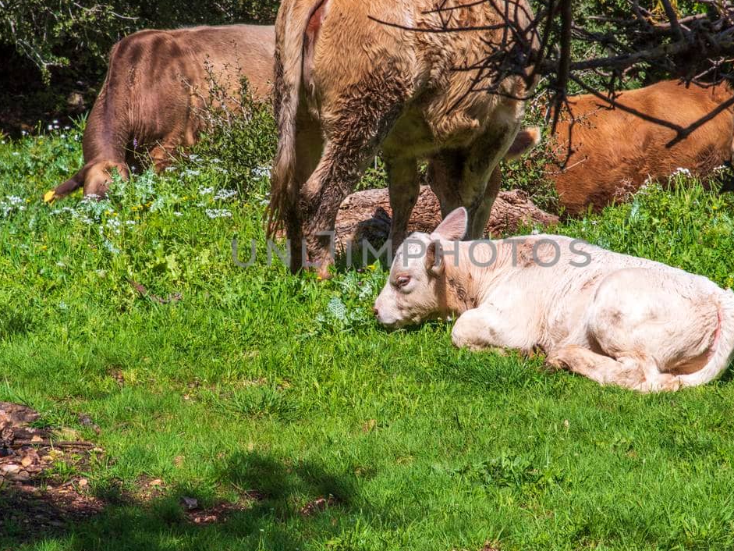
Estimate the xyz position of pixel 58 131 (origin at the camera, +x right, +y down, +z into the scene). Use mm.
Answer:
(-4588, -2144, 34379)

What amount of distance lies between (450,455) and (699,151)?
13.3 metres

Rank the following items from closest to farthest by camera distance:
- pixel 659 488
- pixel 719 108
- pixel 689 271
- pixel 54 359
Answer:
pixel 719 108, pixel 659 488, pixel 54 359, pixel 689 271

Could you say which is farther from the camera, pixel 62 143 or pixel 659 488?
pixel 62 143

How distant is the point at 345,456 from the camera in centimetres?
1173

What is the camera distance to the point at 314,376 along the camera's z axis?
13.9 metres

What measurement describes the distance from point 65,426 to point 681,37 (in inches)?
267

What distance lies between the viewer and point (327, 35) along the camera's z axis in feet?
53.5

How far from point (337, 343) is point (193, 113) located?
39.5ft

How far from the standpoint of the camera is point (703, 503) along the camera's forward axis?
1044cm

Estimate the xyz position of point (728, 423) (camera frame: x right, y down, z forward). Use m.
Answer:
(1.95, 0.80, 12.44)

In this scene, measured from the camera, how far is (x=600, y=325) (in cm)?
1372

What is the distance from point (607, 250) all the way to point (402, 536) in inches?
233

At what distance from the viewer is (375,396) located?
1342 centimetres

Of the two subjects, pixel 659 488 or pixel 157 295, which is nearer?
pixel 659 488

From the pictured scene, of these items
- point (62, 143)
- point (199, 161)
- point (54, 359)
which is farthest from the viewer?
point (62, 143)

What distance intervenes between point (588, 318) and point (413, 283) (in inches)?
65.4

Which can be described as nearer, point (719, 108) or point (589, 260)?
point (719, 108)

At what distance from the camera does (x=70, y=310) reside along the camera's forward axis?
15621mm

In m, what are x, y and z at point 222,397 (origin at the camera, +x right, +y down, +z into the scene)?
(-0.84, 0.71, 13.49)

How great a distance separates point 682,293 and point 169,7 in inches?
827

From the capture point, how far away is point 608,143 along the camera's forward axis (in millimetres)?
23835

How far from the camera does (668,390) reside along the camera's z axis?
1342cm
